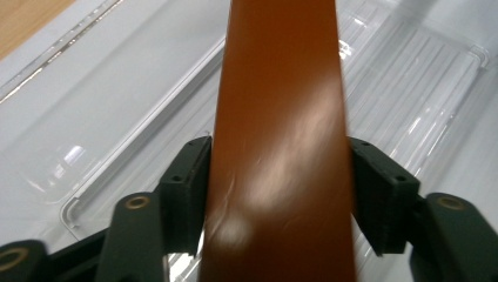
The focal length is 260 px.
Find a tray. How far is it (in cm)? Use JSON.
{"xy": [118, 111], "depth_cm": 17.1}
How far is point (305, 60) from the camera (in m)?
0.094
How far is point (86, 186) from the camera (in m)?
0.156
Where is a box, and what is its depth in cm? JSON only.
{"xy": [282, 118], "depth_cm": 8.7}
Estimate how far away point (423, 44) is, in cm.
17.5
